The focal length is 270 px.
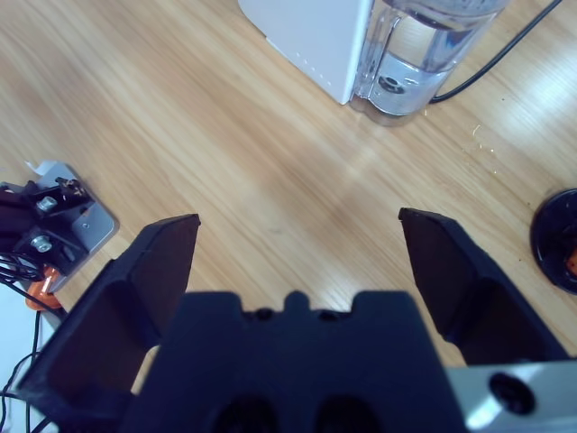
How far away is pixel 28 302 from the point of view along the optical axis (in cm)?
27.1

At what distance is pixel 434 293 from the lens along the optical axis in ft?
0.314

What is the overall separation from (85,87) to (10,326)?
298 millimetres

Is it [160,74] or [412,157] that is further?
[160,74]

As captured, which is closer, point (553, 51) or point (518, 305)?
point (518, 305)

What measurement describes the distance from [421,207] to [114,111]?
37.0cm

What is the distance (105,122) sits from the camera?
0.316 meters

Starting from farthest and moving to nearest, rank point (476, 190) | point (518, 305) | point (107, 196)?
point (107, 196) > point (476, 190) > point (518, 305)

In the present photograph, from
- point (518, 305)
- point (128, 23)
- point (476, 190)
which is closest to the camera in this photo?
point (518, 305)

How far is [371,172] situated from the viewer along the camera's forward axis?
29.2 cm

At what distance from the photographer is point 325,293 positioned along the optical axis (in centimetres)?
27.9

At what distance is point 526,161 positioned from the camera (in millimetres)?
283

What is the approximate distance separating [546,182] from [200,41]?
42.3cm

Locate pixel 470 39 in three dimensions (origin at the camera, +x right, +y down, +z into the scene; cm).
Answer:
(11.9, -12.9, 17.8)

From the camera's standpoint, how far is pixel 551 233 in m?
0.266

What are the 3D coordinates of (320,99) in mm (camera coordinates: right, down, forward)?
(28, -147, 304)

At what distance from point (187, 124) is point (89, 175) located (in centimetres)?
12.9

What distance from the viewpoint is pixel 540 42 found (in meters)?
0.296

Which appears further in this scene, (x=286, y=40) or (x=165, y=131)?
(x=165, y=131)

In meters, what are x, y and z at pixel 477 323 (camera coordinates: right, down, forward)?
(0.053, 0.028, 0.078)

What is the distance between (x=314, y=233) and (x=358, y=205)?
0.056 meters

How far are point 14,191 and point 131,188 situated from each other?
113 millimetres

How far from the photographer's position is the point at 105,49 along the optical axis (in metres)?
0.327
